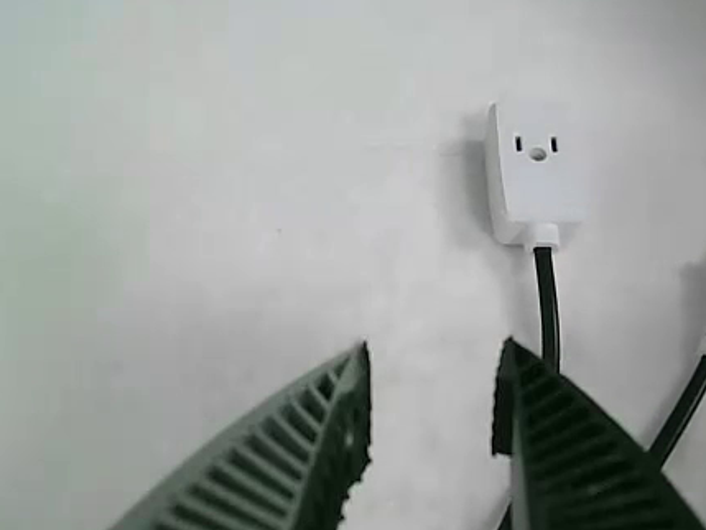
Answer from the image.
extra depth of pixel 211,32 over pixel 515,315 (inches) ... 1.7
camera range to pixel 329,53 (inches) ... 9.9
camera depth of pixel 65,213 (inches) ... 8.7
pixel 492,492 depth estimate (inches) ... 7.4
